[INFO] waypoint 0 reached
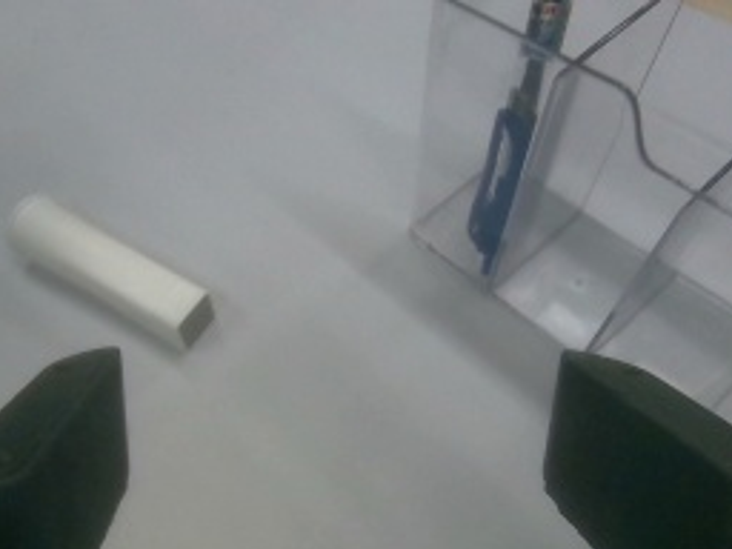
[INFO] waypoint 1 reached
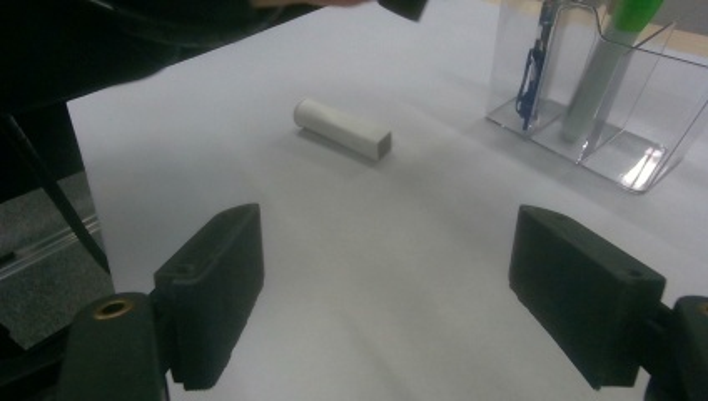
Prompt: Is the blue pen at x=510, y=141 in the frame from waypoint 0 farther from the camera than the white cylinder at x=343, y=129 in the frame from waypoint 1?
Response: no

